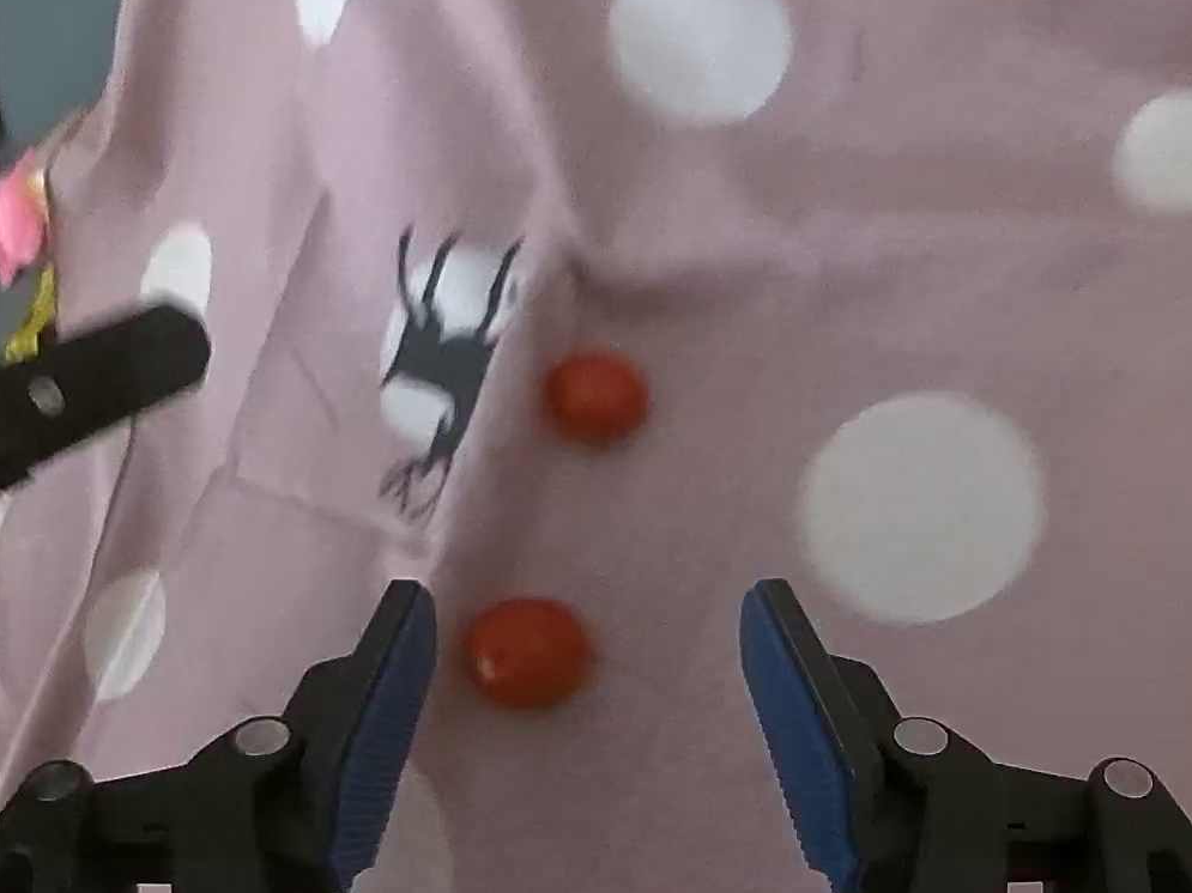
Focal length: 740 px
- Judging by the image, how wide do you think the red tomato @ [527, 651] is?
- 1.2 inches
- dist the pink cloth @ [999, 35] to the red tomato @ [527, 651]?
- 10.1 inches
- Say which is nearer to the lens: the pink cloth @ [999, 35] or the red tomato @ [527, 651].
- the red tomato
